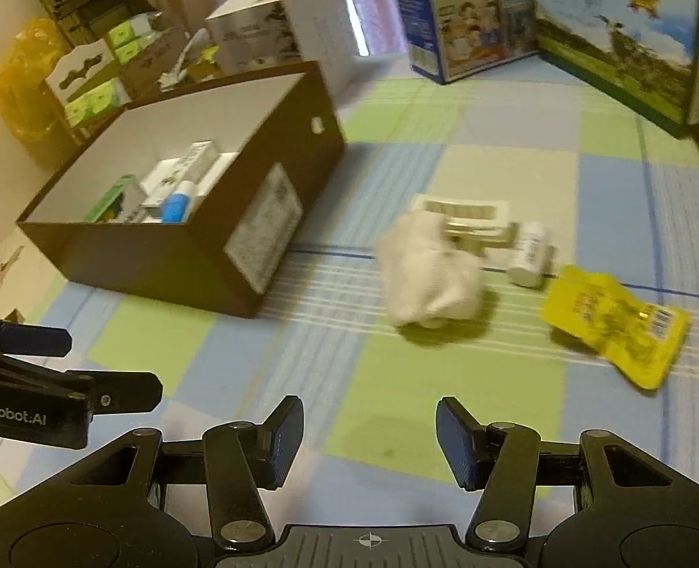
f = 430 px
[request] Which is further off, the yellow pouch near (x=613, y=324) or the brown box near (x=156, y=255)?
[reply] The brown box
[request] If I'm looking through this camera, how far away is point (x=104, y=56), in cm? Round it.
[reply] 135 centimeters
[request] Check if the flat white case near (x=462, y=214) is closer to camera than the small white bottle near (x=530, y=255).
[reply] No
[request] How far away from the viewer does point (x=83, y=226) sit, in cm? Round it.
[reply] 35 centimeters
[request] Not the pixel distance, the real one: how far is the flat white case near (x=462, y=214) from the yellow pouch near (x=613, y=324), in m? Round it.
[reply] 0.16 meters
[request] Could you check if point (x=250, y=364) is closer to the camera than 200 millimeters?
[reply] No
